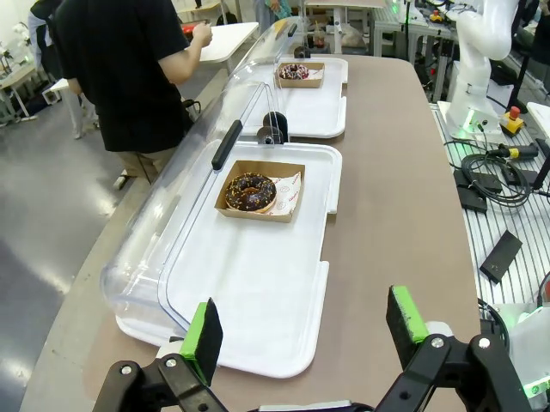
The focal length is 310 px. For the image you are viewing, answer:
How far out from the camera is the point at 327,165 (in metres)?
0.618

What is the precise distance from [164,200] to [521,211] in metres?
0.864

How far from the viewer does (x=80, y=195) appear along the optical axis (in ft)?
6.560

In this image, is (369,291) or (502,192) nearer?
(369,291)

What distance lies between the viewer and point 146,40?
2.067 feet

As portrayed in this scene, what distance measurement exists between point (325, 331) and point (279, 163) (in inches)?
12.91

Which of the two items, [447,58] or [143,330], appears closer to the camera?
[143,330]

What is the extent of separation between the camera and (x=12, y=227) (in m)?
1.863

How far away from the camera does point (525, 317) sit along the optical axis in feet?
1.525

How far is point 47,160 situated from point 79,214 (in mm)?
1084

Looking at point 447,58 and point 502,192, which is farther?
point 447,58

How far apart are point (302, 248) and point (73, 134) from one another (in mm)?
3102

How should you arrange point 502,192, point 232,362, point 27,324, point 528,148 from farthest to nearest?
point 27,324 > point 528,148 > point 502,192 > point 232,362

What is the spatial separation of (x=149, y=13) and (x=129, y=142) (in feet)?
1.309

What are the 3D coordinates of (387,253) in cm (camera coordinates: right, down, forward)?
(18.4, 7.1, 48.3)

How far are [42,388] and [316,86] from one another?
5.956ft

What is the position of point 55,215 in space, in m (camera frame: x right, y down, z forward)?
(-1.608, 0.036, 1.897)

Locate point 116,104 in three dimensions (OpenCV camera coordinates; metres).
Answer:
(-0.430, -0.289, 0.742)

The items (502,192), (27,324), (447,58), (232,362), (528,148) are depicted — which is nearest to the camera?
(232,362)

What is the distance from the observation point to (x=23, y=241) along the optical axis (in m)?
1.758

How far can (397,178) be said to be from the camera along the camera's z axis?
592mm

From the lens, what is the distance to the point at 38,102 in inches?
129.86

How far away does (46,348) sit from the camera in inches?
48.07
